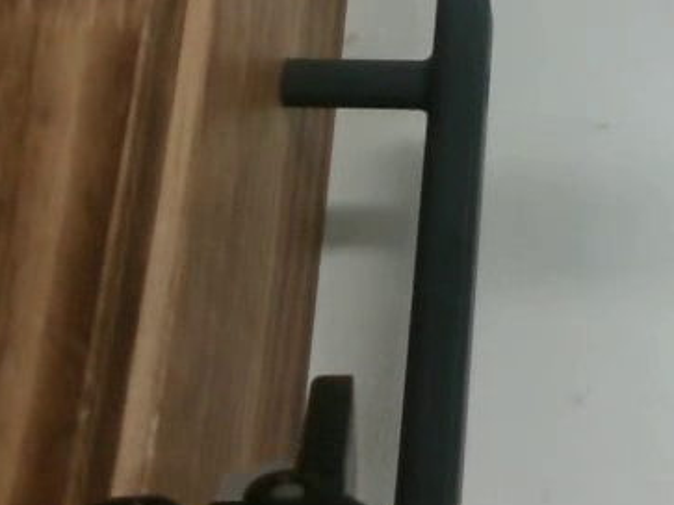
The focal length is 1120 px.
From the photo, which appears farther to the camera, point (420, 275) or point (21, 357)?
point (420, 275)

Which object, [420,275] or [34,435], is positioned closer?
[34,435]

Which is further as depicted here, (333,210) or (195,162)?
(333,210)

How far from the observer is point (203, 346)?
248 mm

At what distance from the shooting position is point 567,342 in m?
0.336

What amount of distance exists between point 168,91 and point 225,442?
8.4cm

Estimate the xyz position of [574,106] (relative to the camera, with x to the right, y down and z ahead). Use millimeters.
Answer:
(76, -47, 354)

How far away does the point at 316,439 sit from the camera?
15.2cm

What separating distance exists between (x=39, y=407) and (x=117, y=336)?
1.9cm

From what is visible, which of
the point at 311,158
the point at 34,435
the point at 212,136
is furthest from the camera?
the point at 311,158

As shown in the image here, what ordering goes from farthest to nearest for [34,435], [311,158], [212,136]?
[311,158] > [212,136] > [34,435]

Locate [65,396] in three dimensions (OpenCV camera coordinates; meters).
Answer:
(-0.051, 0.027, 0.218)

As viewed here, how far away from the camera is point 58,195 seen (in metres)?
0.229

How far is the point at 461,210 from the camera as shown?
0.283m

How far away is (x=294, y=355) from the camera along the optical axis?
329 millimetres

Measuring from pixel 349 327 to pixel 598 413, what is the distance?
0.262 feet

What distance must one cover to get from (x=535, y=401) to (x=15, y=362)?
0.166m

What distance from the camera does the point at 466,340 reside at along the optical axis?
28.0 centimetres

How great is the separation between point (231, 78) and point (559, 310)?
5.25 inches

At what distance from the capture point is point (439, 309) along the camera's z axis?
0.278 meters

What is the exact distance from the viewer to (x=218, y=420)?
0.261 metres

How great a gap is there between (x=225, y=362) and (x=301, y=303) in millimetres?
73

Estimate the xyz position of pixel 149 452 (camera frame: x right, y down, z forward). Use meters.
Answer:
(-0.036, 0.039, 0.223)
